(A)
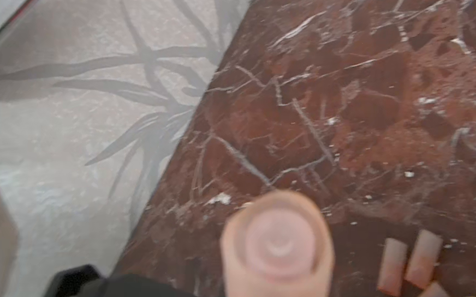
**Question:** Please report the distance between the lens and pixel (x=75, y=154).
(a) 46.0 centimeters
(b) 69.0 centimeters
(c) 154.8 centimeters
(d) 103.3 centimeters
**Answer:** b

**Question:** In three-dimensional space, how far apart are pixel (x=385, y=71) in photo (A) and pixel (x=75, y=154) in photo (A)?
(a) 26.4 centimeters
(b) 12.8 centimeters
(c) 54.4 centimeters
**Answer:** c

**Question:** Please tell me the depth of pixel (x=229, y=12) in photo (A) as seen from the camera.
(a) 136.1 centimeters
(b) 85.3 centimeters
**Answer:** b

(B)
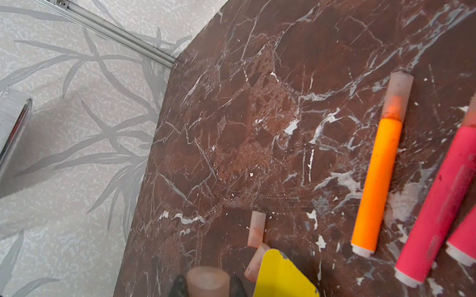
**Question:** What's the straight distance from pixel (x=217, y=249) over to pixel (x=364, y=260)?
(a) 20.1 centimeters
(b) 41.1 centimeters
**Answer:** a

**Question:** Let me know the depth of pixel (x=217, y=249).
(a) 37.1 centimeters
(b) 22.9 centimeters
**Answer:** a

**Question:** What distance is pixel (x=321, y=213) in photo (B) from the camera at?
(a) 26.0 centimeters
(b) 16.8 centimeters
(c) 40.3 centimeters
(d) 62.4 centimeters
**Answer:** a

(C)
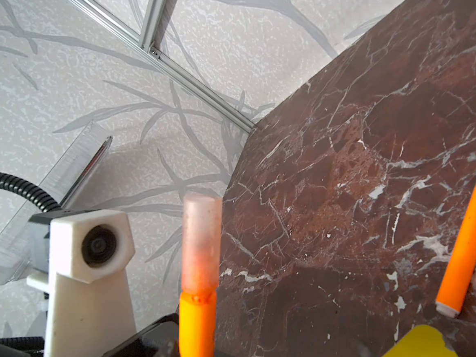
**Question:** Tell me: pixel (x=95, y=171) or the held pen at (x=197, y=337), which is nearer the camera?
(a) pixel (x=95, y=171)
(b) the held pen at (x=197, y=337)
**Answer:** b

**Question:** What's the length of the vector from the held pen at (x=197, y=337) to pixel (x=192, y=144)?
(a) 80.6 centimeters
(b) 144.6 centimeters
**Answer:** a

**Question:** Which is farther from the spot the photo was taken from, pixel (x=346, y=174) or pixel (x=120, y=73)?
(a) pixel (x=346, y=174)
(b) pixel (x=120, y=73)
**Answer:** b

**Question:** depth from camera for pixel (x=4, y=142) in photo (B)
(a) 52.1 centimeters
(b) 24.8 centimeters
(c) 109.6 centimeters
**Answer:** a

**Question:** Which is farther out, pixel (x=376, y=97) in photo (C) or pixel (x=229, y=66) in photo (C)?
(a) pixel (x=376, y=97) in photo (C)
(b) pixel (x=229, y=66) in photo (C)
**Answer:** b

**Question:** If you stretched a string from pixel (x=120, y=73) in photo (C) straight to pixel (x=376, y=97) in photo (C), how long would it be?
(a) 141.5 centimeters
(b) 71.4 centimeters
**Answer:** b

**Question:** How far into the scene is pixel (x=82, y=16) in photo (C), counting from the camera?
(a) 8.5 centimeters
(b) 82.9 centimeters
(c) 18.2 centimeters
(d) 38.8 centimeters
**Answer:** b

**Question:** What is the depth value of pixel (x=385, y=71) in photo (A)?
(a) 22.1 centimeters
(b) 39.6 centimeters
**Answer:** b

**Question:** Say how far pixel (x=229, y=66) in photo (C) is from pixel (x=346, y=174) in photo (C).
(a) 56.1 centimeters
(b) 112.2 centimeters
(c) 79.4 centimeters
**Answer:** a

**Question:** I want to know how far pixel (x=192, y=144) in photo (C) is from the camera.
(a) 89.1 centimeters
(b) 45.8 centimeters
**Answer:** a

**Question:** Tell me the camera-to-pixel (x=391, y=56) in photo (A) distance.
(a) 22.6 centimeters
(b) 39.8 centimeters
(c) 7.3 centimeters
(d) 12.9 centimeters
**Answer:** b

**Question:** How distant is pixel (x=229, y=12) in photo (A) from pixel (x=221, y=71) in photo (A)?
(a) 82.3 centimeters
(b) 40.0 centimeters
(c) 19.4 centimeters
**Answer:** c

